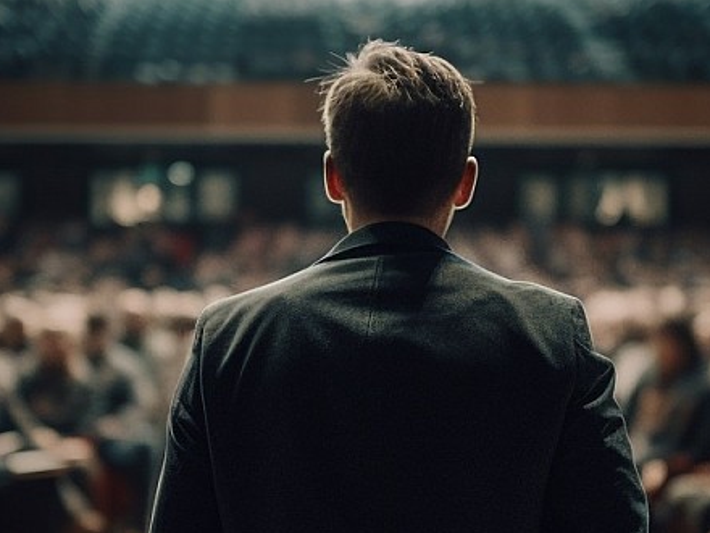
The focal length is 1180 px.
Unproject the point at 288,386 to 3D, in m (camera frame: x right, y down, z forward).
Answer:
(-0.05, 0.10, 0.96)

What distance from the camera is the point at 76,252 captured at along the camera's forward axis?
40.8 ft

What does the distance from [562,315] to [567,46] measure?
12.9 metres

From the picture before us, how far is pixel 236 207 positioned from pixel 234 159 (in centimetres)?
58

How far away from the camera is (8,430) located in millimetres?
4799

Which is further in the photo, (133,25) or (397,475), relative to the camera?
(133,25)

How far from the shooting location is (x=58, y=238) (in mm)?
12775

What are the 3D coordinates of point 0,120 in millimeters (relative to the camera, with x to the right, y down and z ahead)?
(-3698, -1516, 12512)

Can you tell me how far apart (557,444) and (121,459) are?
15.8 ft

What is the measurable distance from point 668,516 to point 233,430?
382 centimetres

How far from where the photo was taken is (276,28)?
547 inches

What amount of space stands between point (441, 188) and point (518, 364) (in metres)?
0.17

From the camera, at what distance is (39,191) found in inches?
562

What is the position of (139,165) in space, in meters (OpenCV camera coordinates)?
(-2.55, -1.19, 14.14)

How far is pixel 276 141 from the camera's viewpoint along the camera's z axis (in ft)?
41.4

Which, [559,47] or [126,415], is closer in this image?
[126,415]

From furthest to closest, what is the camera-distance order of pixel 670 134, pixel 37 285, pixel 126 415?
pixel 670 134
pixel 37 285
pixel 126 415

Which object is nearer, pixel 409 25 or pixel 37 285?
pixel 37 285

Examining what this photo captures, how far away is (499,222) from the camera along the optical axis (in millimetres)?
13760

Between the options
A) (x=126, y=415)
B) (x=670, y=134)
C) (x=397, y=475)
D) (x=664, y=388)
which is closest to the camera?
(x=397, y=475)

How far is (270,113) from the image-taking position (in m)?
12.5

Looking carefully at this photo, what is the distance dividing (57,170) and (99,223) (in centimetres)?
108

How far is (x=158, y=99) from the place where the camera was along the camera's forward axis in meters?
12.5
